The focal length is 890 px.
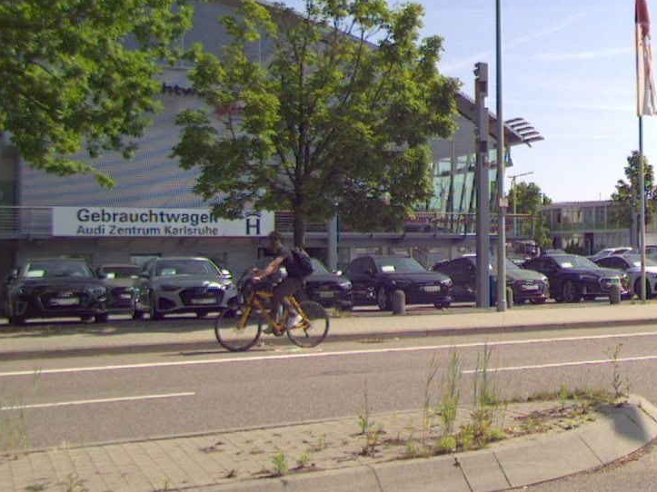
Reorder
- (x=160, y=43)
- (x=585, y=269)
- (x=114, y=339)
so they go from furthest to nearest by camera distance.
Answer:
(x=585, y=269) > (x=160, y=43) > (x=114, y=339)

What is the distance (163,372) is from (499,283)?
10.2m

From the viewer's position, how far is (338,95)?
18395 millimetres

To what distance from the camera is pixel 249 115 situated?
1685 centimetres

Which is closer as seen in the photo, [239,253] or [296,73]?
[296,73]

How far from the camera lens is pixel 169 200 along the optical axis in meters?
36.4

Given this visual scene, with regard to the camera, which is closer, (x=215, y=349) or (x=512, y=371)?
(x=512, y=371)

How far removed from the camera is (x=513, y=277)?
23131mm

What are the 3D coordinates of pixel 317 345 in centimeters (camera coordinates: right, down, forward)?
(-11, 138, 1324)

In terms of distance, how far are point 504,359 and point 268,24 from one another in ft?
38.0

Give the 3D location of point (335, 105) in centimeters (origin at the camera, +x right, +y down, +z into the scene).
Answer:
(23, -309, 2072)

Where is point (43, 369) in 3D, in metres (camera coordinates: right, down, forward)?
(-3.25, 1.38, 11.29)

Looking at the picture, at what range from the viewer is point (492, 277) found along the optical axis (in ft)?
62.8

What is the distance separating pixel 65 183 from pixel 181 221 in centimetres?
424

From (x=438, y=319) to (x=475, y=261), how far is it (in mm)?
5972

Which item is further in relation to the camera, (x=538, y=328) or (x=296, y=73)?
(x=296, y=73)

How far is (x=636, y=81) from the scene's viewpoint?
22062mm

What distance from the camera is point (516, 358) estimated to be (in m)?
10.9

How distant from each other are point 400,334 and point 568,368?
5.77 m

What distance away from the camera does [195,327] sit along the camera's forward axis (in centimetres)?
1558

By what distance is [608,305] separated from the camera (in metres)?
18.9

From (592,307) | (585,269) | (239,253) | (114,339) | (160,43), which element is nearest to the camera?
(114,339)

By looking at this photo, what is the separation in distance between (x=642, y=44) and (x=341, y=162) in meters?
8.90
